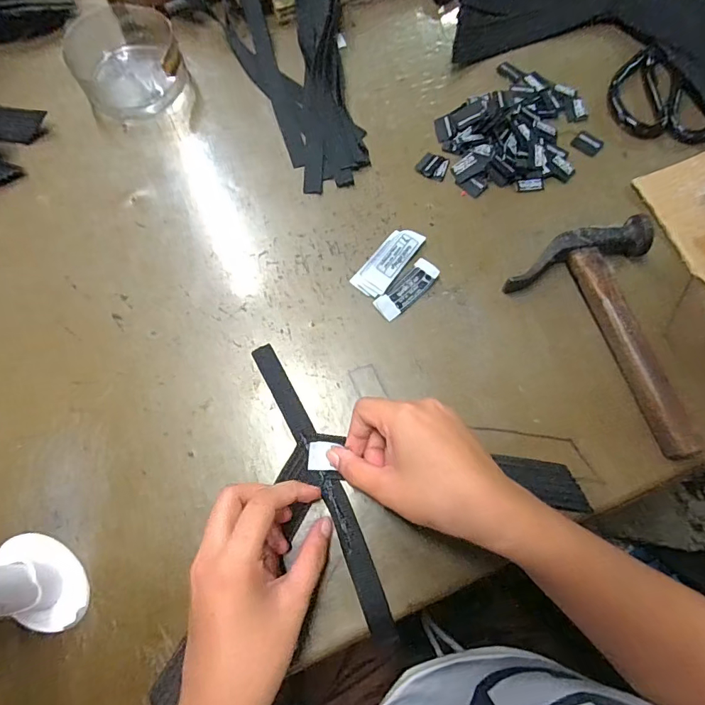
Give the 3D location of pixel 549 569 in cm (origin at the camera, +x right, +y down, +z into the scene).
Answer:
(11.1, 12.2, 24.4)

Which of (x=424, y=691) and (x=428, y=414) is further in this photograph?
(x=424, y=691)

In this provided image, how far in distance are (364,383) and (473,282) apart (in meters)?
0.128

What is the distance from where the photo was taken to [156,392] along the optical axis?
338 millimetres

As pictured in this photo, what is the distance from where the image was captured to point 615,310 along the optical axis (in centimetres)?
33.4

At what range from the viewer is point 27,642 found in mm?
288

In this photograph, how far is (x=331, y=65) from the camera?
0.422 metres

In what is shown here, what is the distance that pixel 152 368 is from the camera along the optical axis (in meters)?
0.345

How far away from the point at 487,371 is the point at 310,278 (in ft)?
0.532

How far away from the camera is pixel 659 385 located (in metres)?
0.318

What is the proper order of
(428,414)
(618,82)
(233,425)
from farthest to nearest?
(618,82)
(233,425)
(428,414)

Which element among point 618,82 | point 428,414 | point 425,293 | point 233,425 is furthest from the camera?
point 618,82

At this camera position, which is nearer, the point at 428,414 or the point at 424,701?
the point at 428,414

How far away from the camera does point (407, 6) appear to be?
46.6 cm

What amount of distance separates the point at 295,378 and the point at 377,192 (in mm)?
186

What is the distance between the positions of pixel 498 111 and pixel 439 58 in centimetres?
9.2

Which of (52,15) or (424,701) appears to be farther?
(52,15)

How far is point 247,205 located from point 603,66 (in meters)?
0.382

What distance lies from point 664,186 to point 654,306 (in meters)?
0.121

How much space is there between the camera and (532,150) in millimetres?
396

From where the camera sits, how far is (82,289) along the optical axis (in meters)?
0.366

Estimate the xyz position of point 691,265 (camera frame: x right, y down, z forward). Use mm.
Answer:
(288, -74, 369)

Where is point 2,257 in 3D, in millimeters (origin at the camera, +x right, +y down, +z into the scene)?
(-295, -80, 374)
